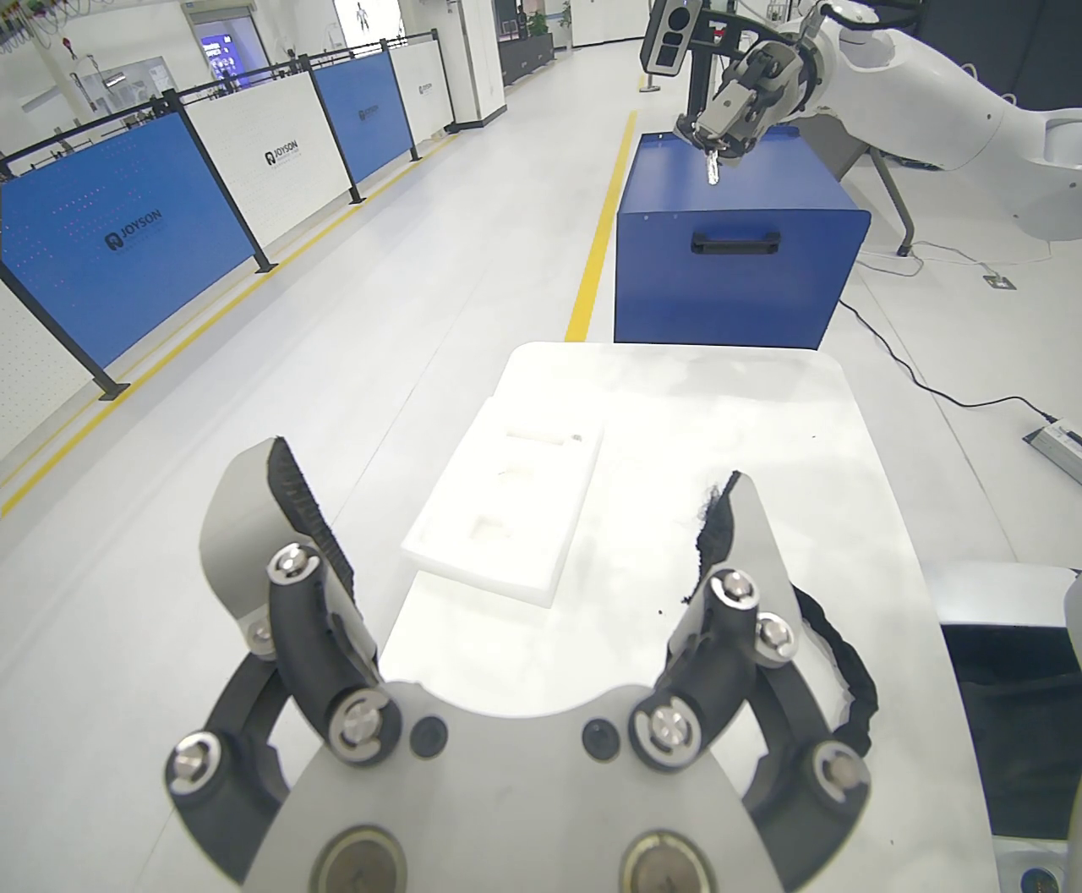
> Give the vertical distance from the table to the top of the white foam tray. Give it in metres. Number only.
0.042
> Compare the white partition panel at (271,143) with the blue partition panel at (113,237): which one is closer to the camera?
blue partition panel
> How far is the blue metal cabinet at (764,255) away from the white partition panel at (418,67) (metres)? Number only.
5.886
